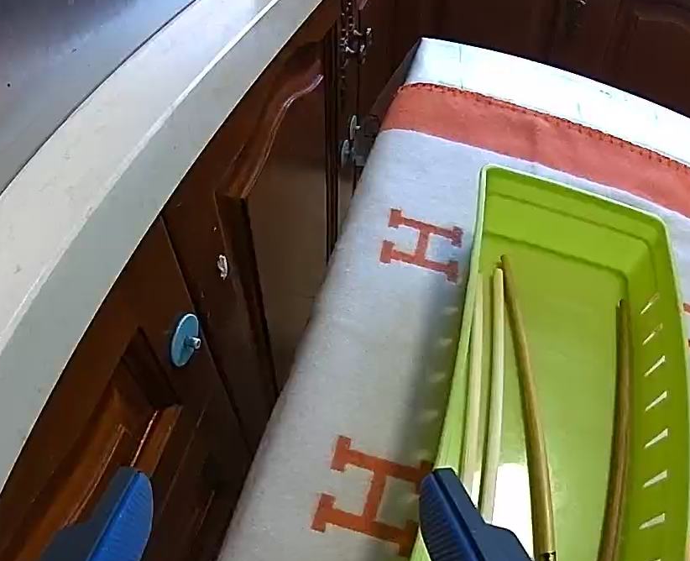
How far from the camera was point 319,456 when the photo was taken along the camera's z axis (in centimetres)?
22.1

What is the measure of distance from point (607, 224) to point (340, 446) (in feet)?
0.658

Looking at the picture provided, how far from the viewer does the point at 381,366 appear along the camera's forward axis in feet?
0.823

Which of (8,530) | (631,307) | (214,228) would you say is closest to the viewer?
(8,530)

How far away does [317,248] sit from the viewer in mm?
644

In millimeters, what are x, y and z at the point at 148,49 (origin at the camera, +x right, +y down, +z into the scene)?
(-108, -138, 264)

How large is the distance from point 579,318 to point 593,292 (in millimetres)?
24

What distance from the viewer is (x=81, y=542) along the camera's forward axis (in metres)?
0.076

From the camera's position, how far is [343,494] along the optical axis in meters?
0.211

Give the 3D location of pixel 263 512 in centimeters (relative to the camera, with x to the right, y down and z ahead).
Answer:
(-3.3, 9.9, 20.4)

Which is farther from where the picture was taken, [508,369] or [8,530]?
[508,369]

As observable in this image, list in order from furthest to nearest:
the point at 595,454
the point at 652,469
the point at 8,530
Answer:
the point at 595,454 → the point at 652,469 → the point at 8,530

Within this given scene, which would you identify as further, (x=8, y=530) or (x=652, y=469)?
(x=652, y=469)

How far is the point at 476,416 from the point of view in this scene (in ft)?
0.754

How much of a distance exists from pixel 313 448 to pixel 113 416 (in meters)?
0.131

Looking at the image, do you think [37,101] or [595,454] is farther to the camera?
[595,454]

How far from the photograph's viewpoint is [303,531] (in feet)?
0.654

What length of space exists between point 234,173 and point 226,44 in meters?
0.132

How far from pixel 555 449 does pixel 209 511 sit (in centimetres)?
37.1

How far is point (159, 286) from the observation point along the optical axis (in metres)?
0.289

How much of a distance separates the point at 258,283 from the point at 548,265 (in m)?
0.266

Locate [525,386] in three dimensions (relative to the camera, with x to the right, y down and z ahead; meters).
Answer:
(0.091, 0.050, 0.243)

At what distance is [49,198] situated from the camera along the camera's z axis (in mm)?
183
